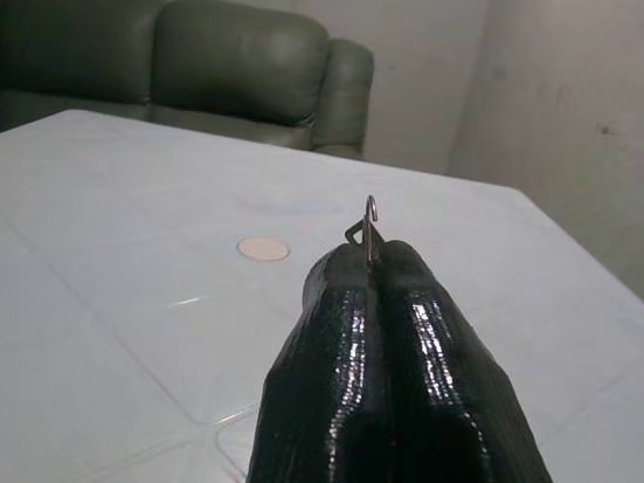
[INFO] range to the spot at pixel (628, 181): 76.1 centimetres
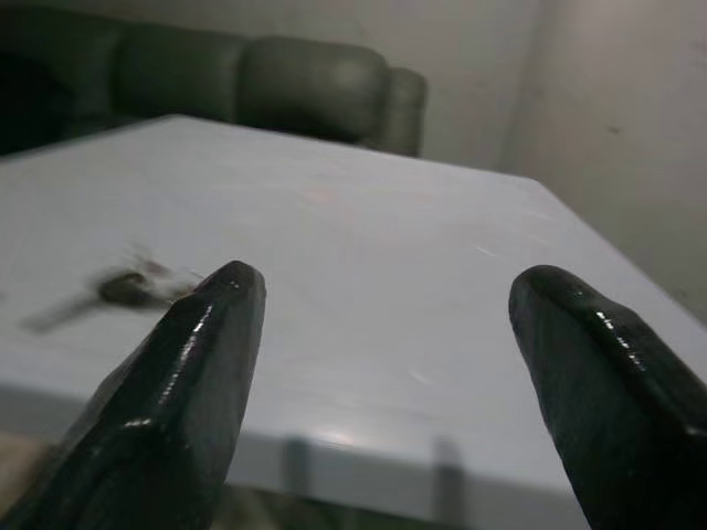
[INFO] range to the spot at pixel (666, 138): 78.8 centimetres
